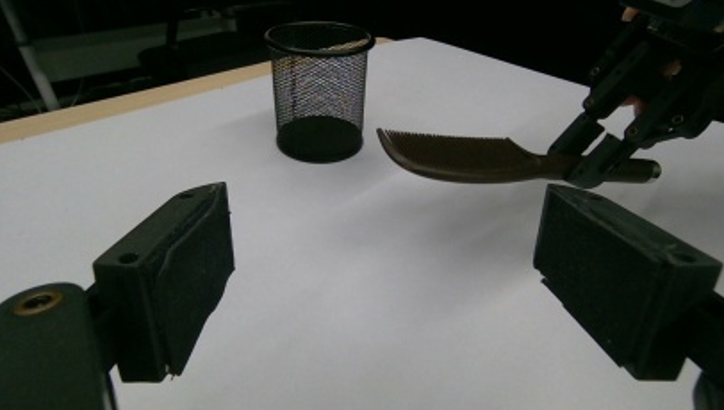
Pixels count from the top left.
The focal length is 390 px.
which farther the spot at 405,107 or the spot at 562,148	spot at 405,107
direct distance the spot at 430,255–the spot at 651,184 (millimeters)	245
depth to the spot at 501,327 (millimeters)	226
true distance the spot at 501,327 to the spot at 405,107 (millimeters)	294
the spot at 198,246 ↔ the spot at 273,387 distance (millimeters)	139
camera proximity the spot at 273,387 vs the spot at 430,255	spot at 273,387
depth at the spot at 651,184 (millimeters)	357
the spot at 198,246 camera range (millimeters)	78
